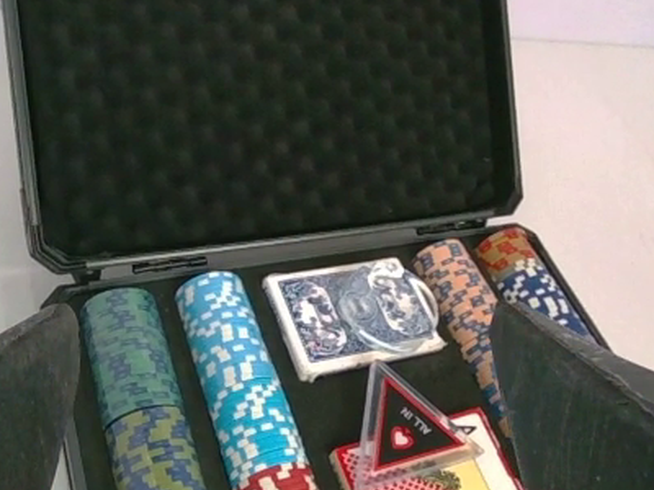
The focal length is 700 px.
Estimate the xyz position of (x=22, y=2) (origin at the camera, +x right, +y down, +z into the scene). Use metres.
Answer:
(-0.166, -0.132, 0.371)

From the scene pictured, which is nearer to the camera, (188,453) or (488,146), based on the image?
(188,453)

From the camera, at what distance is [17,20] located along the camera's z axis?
1.175ft

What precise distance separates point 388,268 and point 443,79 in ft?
0.50

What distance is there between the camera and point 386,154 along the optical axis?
478 mm

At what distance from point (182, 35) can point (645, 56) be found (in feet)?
2.10

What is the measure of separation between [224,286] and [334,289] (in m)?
0.07

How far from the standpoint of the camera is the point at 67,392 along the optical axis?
0.14m

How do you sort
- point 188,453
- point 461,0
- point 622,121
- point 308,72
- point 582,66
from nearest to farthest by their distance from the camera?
1. point 188,453
2. point 308,72
3. point 461,0
4. point 622,121
5. point 582,66

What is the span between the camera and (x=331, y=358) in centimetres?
38.1

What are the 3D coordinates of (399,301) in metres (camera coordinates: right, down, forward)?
(0.042, 0.033, 0.415)

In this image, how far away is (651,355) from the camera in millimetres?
539

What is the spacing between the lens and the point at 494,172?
0.51 metres

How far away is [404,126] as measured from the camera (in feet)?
1.59

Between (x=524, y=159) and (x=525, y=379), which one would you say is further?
(x=524, y=159)

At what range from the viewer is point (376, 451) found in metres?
0.34

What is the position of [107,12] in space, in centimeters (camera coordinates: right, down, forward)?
(-12.6, -13.3, 39.3)

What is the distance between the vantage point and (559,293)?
45.3cm

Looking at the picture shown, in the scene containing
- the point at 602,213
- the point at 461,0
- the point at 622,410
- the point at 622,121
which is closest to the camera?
the point at 622,410

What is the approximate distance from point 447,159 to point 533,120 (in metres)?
0.23

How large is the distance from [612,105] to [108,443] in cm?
63.4

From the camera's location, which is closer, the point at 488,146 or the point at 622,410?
the point at 622,410
